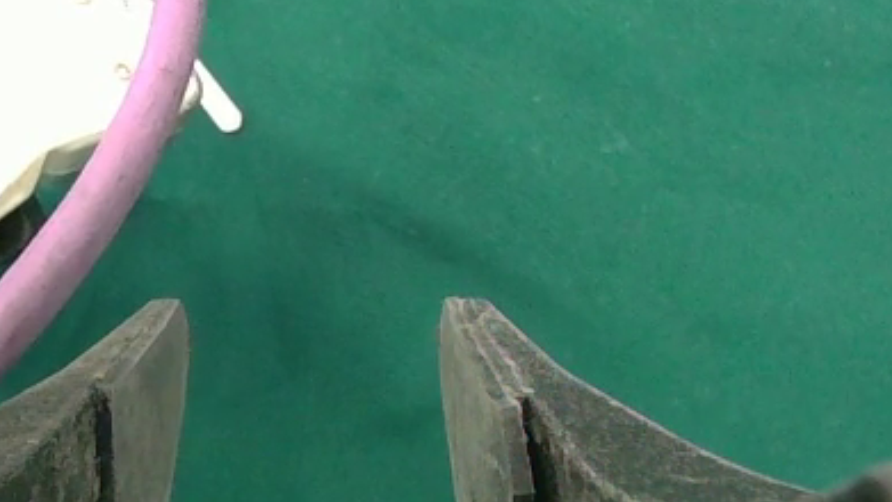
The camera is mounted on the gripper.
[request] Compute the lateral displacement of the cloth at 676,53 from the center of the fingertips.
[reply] right 4.2 in
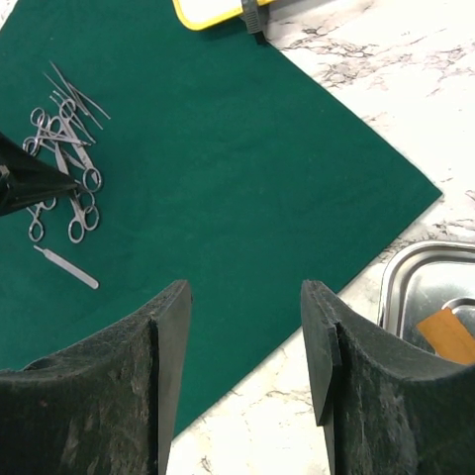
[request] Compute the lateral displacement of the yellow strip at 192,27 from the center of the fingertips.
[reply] left 2.1 in
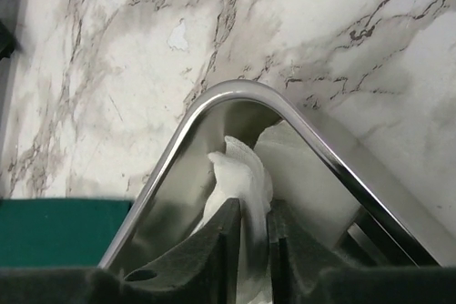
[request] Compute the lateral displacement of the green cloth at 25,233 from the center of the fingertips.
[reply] left 8.1 in
